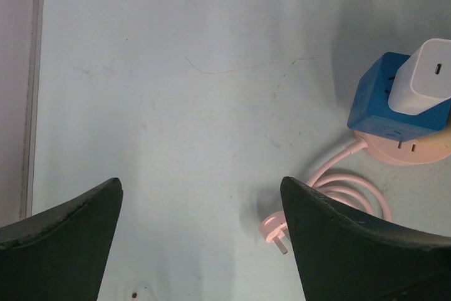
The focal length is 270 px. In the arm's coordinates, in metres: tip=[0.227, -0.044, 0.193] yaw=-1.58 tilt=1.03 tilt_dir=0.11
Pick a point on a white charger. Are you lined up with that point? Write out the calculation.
White charger: at (429, 75)
Going straight down, the gripper lands at: (233, 185)
Offset right in the image ≈ 0.149 m
Offset up in the image ≈ 0.072 m
Image right, in the arm's axes = (cos(yaw), sin(yaw)) = (cos(-1.58), sin(-1.58)) = (-0.009, -1.000)
Image up, in the arm's axes = (-sin(yaw), cos(yaw)) = (1.000, -0.009)
Move = offset right * image right + offset up * image up = 0.149 * (-0.009, -1.000) + 0.072 * (1.000, -0.009) = (0.071, -0.150) m
New position = tip + move = (0.227, -0.044) + (0.071, -0.150) = (0.298, -0.194) m
Distance to move = sqrt(0.071^2 + (-0.150)^2) = 0.166 m
Lined up (within 0.02 m)? 0.166 >= 0.02, so no
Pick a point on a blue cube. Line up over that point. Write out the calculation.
Blue cube: at (389, 100)
Going straight down, the gripper lands at: (233, 185)
Offset right in the image ≈ 0.140 m
Offset up in the image ≈ 0.068 m
Image right, in the arm's axes = (cos(yaw), sin(yaw)) = (cos(-1.58), sin(-1.58)) = (-0.009, -1.000)
Image up, in the arm's axes = (-sin(yaw), cos(yaw)) = (1.000, -0.009)
Move = offset right * image right + offset up * image up = 0.140 * (-0.009, -1.000) + 0.068 * (1.000, -0.009) = (0.067, -0.141) m
New position = tip + move = (0.227, -0.044) + (0.067, -0.141) = (0.294, -0.185) m
Distance to move = sqrt(0.067^2 + (-0.141)^2) = 0.156 m
Already lined up (within 0.02 m)? 0.156 >= 0.02, so no
